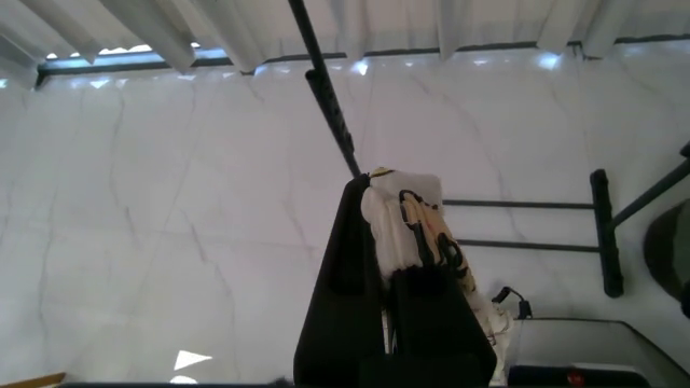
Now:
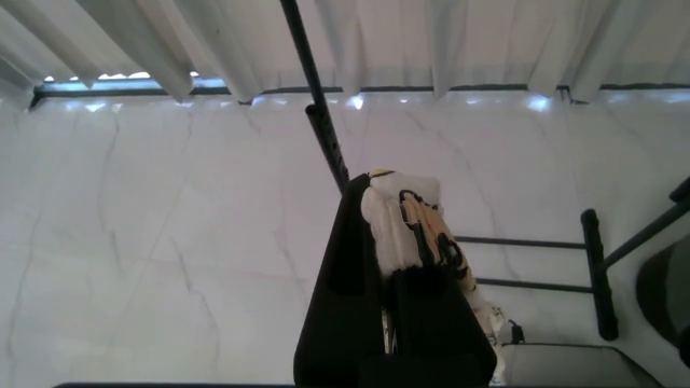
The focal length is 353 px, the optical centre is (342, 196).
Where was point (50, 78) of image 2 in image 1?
[52, 55]
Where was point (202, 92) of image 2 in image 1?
[204, 63]
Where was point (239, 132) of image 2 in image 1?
[244, 103]
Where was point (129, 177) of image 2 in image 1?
[138, 152]
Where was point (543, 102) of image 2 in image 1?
[554, 60]
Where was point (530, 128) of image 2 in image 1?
[540, 88]
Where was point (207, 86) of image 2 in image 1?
[209, 57]
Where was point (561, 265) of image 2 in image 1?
[568, 226]
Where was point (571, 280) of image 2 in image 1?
[579, 240]
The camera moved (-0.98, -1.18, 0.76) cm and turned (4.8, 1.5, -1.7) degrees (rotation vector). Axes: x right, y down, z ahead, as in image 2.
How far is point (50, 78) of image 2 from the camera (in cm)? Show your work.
Match in image 1: (52, 55)
Lens distortion: small
Without the rotation = (52, 55) rotated by (-4.8, -1.5, 1.7) degrees = (49, 77)
Shift in x = 49 - 50 = -1 px, too small to triangulate
Depth ≈ 205.3 cm
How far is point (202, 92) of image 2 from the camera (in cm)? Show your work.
Match in image 1: (204, 63)
Lens distortion: small
Without the rotation = (204, 63) rotated by (-4.8, -1.5, 1.7) degrees = (201, 91)
Shift in x = 201 - 202 = -1 px, too small to triangulate
Depth ≈ 184.3 cm
